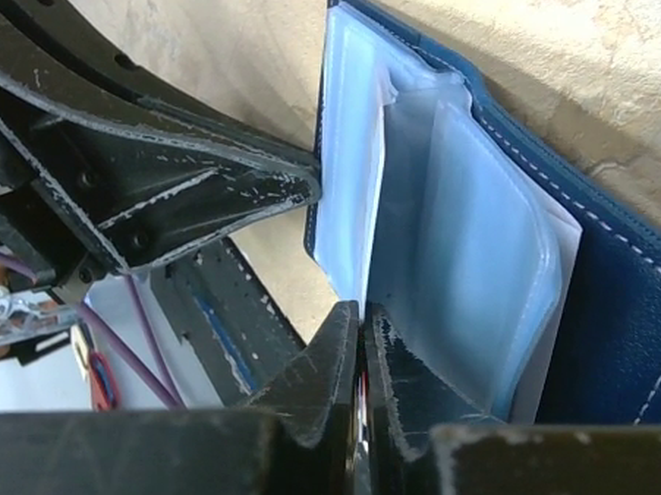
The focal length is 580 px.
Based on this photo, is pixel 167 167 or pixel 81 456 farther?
pixel 167 167

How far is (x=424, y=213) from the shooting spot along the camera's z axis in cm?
14.9

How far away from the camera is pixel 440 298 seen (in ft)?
0.48

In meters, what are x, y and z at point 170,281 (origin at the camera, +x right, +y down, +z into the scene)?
(-0.109, 0.024, 0.402)

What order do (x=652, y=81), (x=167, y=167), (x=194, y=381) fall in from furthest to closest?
1. (x=194, y=381)
2. (x=167, y=167)
3. (x=652, y=81)

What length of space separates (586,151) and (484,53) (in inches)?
1.47

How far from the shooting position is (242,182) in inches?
7.99

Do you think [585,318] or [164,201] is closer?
[585,318]

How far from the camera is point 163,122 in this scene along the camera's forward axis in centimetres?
19.2

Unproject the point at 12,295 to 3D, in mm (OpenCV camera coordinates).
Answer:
(-375, 56, 700)

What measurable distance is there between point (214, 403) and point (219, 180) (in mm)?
218

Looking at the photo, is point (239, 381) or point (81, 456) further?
point (239, 381)

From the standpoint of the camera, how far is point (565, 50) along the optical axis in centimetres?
12.2

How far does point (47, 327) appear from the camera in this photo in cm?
71.5

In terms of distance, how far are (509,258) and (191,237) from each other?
0.13m

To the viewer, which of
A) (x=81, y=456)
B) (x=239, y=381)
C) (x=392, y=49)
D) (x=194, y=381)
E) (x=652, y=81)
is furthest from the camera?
(x=194, y=381)

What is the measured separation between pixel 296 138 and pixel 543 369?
0.14 m

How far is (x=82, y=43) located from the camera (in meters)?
0.20

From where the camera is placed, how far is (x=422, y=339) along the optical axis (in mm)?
155

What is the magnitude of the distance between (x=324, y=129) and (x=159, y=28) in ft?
0.64

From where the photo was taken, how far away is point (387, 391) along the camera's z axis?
3.41 inches

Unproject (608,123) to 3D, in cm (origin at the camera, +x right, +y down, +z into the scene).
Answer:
(5.8, -2.6, 11.7)

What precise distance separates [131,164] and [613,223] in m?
0.16
